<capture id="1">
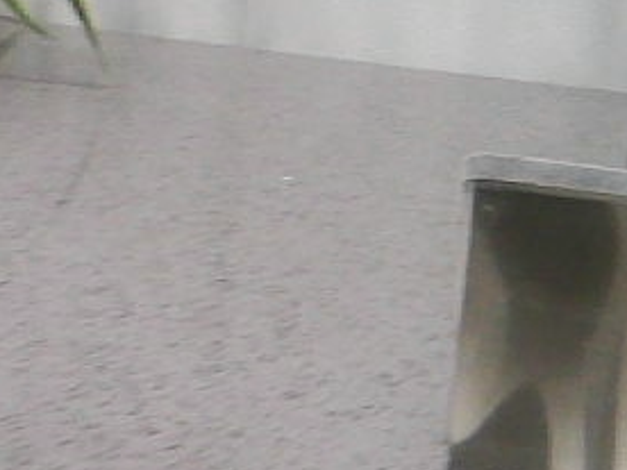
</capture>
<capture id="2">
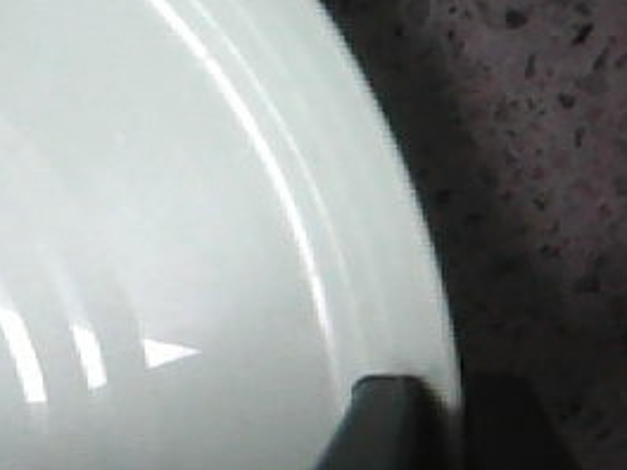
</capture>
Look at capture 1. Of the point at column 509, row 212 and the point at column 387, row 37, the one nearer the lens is the point at column 509, row 212.
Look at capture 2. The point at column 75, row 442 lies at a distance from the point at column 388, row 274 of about 5 cm.
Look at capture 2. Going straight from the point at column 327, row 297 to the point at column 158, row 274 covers 2 cm.
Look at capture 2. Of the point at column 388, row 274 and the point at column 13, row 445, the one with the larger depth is the point at column 13, row 445.
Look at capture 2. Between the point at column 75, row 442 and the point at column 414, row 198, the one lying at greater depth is the point at column 75, row 442.
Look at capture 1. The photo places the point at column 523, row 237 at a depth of 60 cm.
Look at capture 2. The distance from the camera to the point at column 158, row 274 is 14 cm.
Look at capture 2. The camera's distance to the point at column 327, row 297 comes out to 13 cm.
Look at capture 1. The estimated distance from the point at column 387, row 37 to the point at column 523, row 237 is 22 cm.
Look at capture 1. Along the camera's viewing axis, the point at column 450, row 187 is 56 cm out.
